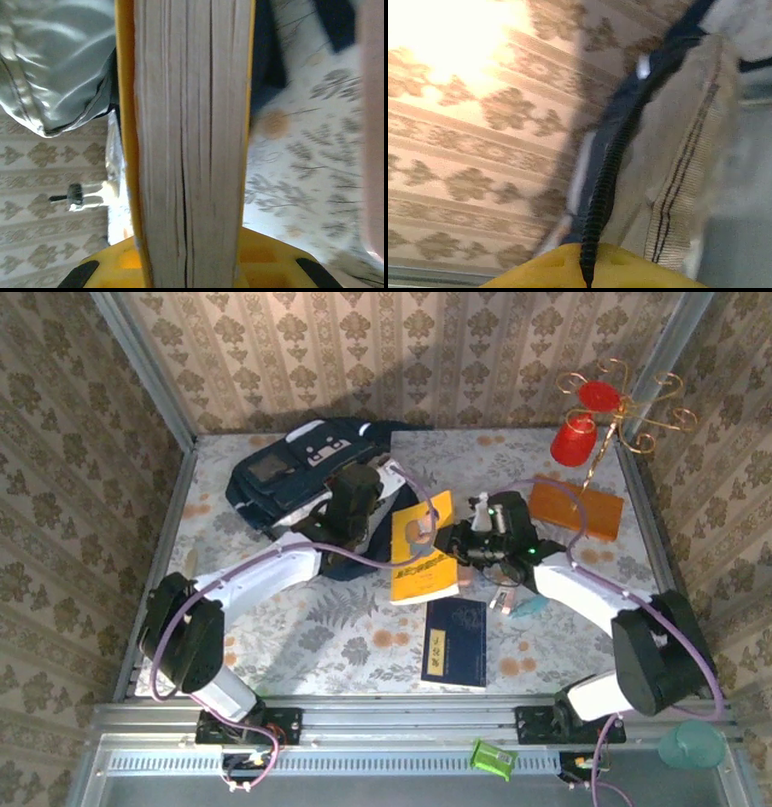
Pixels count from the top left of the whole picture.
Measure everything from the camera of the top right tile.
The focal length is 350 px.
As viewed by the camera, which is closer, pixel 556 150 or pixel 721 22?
pixel 721 22

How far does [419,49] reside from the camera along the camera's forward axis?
0.398 metres

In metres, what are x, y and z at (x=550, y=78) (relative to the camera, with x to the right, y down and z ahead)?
(-0.038, -0.085, 0.459)

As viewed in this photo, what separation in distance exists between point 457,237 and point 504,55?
0.329 meters

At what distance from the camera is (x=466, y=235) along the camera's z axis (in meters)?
0.594

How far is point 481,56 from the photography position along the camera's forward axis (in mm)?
421

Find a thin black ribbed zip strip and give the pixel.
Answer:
[608,178]

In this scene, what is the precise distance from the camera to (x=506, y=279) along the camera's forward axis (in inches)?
2.89

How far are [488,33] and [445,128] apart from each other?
0.143m

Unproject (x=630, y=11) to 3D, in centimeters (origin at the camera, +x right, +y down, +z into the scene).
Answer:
(6.2, -16.3, 42.9)

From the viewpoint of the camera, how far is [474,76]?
1.424 feet

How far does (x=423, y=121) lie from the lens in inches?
17.85

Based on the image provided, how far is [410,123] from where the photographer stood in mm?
451

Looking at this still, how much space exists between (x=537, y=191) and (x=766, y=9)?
40.1 cm

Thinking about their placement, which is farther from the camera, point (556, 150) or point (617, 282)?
point (556, 150)

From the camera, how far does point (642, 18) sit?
1.436 ft

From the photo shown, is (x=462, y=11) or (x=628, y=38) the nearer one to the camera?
(x=462, y=11)

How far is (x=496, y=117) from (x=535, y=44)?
114mm
